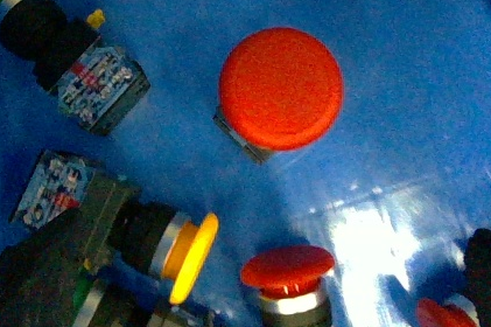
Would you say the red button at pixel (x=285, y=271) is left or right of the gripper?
Right.
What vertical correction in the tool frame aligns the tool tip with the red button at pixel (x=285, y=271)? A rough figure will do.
0.06 metres down.
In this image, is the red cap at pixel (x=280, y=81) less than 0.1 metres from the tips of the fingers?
Yes.
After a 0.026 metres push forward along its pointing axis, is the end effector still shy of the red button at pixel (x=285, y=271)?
Yes.
